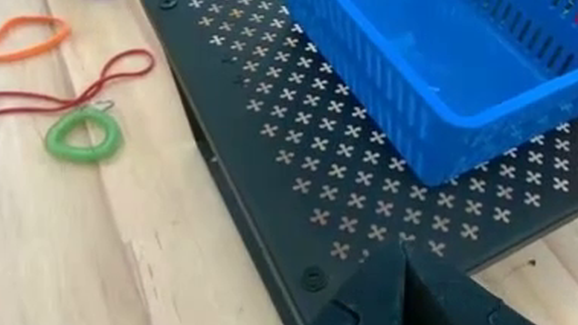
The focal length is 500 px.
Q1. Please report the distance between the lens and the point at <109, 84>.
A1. 429 millimeters.

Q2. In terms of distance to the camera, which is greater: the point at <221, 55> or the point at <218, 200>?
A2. The point at <218, 200>.

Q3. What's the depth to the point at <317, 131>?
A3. 214 millimeters.

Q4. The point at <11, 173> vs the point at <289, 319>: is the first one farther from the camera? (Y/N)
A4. Y.

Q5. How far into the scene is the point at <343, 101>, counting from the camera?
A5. 224 millimeters.

